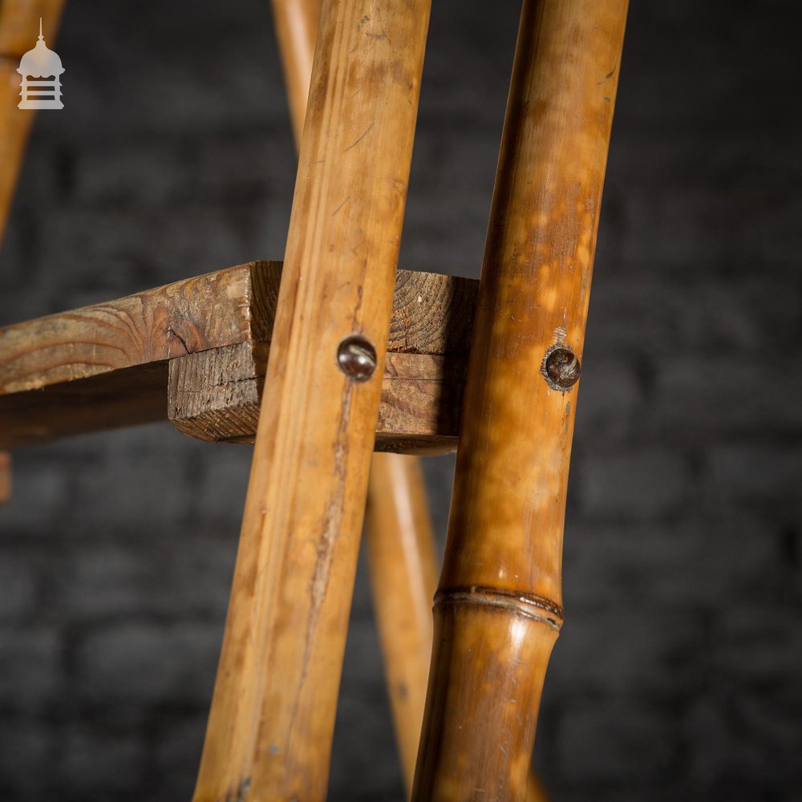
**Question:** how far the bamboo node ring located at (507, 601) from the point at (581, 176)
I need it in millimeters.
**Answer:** 144 millimeters

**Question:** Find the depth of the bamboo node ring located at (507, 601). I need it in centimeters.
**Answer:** 53 centimeters

